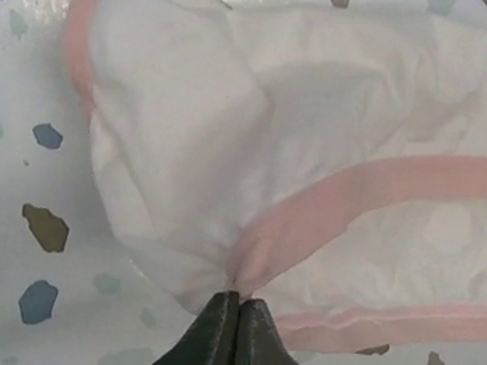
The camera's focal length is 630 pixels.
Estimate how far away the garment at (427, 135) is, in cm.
23.5
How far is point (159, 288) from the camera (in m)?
0.23
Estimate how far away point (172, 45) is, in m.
0.17
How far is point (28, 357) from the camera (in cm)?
21.3
